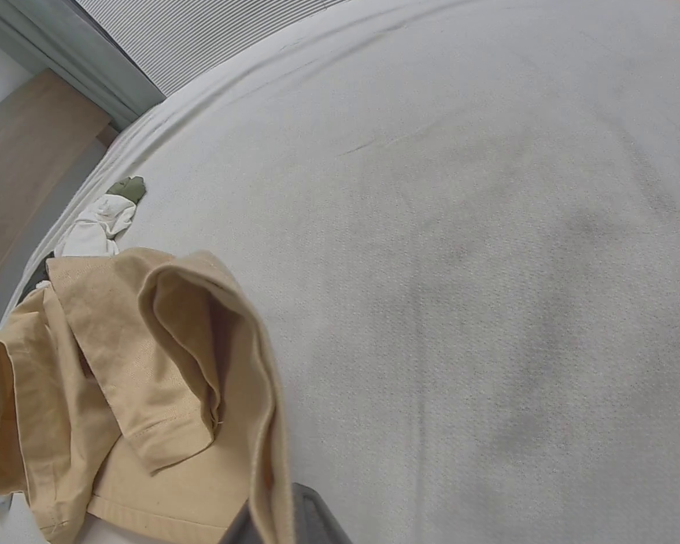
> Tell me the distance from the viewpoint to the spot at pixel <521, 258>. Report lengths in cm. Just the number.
13.9
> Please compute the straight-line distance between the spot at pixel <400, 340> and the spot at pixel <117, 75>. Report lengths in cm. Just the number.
144.4
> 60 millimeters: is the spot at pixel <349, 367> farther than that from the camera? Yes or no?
Yes
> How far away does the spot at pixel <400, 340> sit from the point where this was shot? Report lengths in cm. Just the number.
13.8
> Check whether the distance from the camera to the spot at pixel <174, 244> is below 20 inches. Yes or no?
Yes
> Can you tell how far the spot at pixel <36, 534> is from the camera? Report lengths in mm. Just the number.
122
